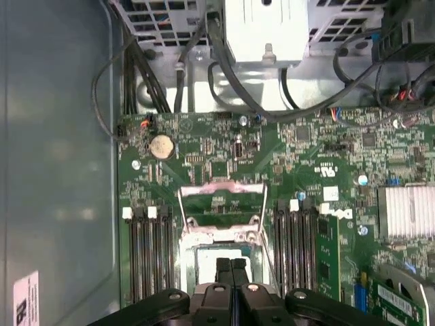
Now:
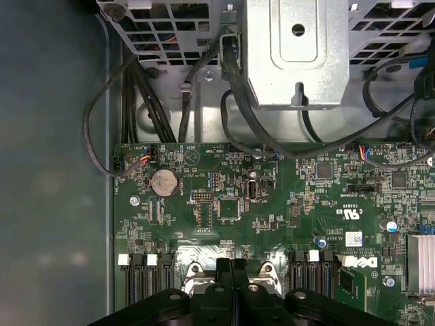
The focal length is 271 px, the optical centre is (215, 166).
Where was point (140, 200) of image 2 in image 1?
[141, 164]
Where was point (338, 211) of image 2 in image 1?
[316, 169]
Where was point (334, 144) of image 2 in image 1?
[310, 109]
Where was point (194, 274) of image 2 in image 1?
[190, 228]
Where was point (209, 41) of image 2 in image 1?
[197, 20]
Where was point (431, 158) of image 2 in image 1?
[396, 120]
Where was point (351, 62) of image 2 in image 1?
[323, 38]
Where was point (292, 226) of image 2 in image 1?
[276, 183]
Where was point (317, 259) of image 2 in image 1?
[297, 208]
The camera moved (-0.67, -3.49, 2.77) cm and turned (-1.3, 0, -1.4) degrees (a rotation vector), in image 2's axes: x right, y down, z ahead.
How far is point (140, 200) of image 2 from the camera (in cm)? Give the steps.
Same point in image 1: (141, 164)
Lens distortion: small
Without the rotation = (141, 164) rotated by (1.3, 0, 1.4) degrees = (141, 156)
Shift in y = 156 - 200 = -44 px
Pixels from centre = 156 - 166 = -10 px
Depth = (focal length * move down - pixels from centre * move ahead) / shift = (271 * (-3.49) - (-10) * 2.77) / (-44) = (-945.79 - (-27.7)) / (-44) = -918.09 / (-44) = 20.9 cm
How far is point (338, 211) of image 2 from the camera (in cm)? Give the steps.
Same point in image 1: (316, 169)
Lens distortion: small
Without the rotation = (316, 169) rotated by (1.3, 0, 1.4) degrees = (316, 165)
Shift in y = 165 - 211 = -46 px
Pixels from centre = 165 - 166 = -1 px
Depth = (focal length * move down - pixels from centre * move ahead) / shift = (271 * (-3.49) - (-1) * 2.77) / (-46) = (-945.79 - (-2.77)) / (-46) = -943.02 / (-46) = 20.5 cm
